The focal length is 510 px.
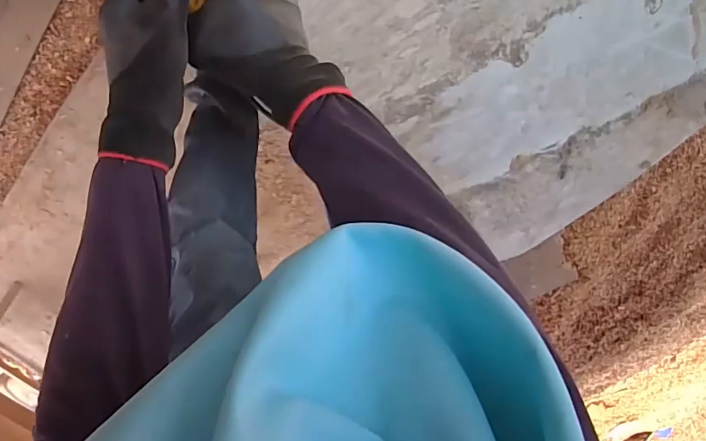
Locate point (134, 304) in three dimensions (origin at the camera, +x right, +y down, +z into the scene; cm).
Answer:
(-14.0, 5.6, 30.9)

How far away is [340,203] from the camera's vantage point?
13.73 inches

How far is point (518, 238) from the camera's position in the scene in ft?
2.339

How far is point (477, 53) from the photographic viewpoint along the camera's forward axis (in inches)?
20.63

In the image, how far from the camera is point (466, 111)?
574 millimetres

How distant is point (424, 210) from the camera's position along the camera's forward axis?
320 millimetres

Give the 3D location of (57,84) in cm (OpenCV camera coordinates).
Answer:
(-59.8, -28.8, 90.5)

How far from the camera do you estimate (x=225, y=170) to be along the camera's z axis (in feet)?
2.238

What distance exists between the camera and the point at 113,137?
0.328 metres

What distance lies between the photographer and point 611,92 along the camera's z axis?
555 mm

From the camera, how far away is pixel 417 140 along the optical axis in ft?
1.965
